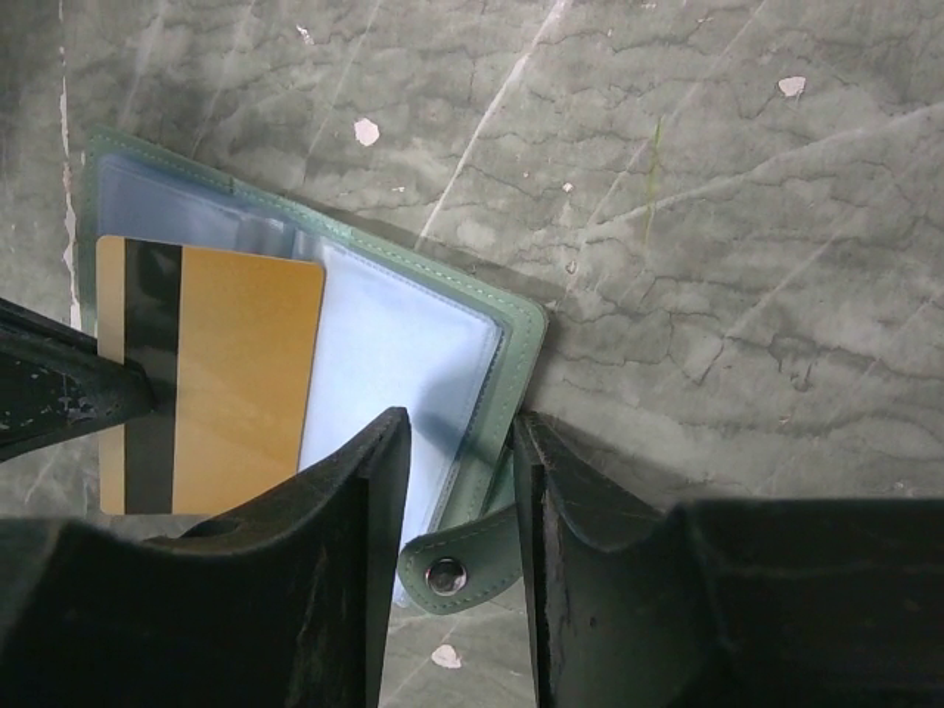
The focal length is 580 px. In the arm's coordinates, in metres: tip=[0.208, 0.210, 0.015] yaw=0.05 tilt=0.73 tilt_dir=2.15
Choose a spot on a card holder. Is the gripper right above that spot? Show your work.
Card holder: at (421, 338)
Spot straight below the gripper: (472, 414)
Error right in the picture ≈ -0.015 m
Error up in the picture ≈ 0.019 m
Picture right, in the arm's axes = (cos(yaw), sin(yaw)) = (cos(0.05), sin(0.05)) = (0.999, 0.050)
Picture up, in the arm's axes = (-sin(yaw), cos(yaw)) = (-0.050, 0.999)
Move = error right × picture right + error up × picture up = -0.015 × (0.999, 0.050) + 0.019 × (-0.050, 0.999) = (-0.016, 0.018) m
Goal = tip + move = (0.208, 0.210) + (-0.016, 0.018) = (0.192, 0.228) m
Distance to move = √((-0.016)² + 0.018²) = 0.024 m
Lined up (within 0.02 m)? 0.024 ≥ 0.02, so no
